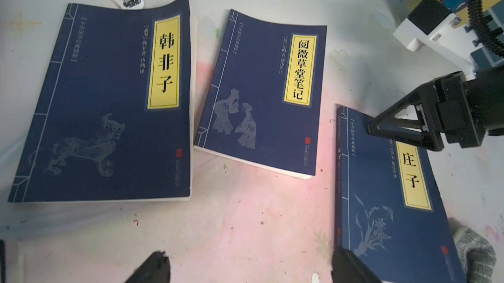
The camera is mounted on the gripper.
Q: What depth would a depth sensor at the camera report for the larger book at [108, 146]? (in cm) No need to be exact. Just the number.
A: 19
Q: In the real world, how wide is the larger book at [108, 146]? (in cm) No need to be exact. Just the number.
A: 13
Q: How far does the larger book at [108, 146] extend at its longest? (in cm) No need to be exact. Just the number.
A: 18
